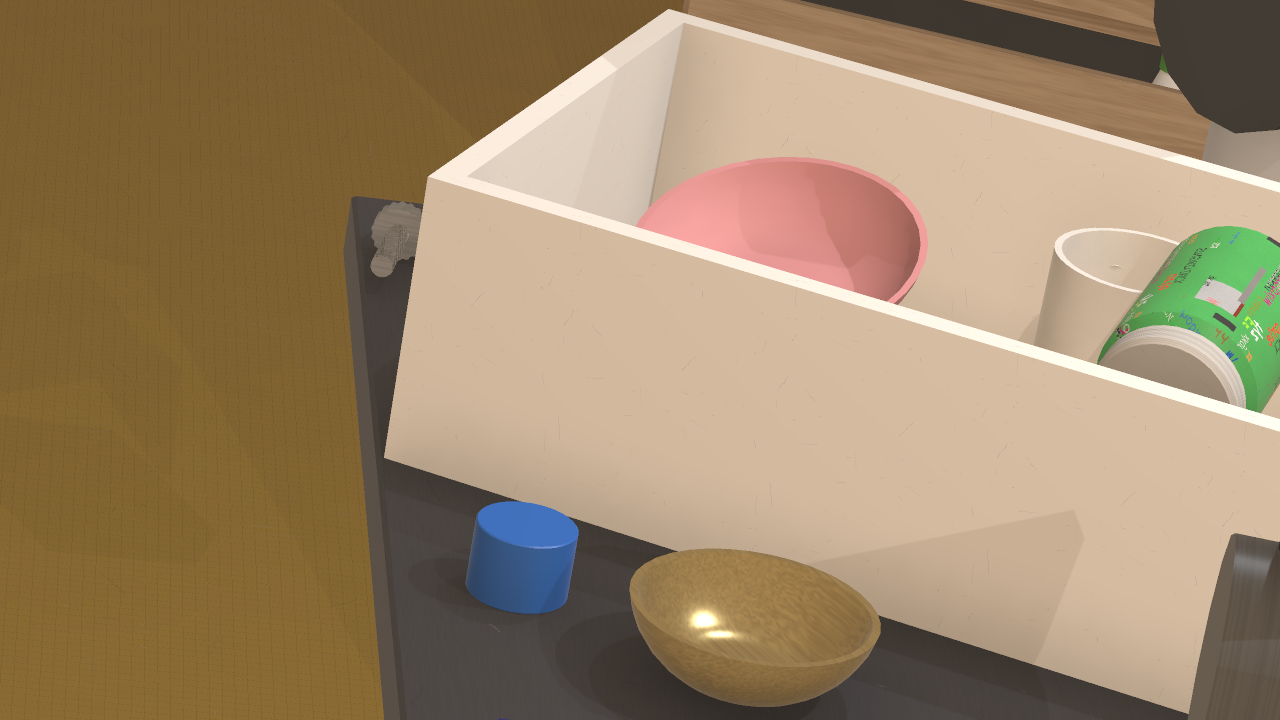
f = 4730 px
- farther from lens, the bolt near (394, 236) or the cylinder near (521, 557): The bolt
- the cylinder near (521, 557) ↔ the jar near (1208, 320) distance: 0.27 m
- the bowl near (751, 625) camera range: 1.76 m
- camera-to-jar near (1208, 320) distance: 1.77 m
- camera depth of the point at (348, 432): 3.64 m
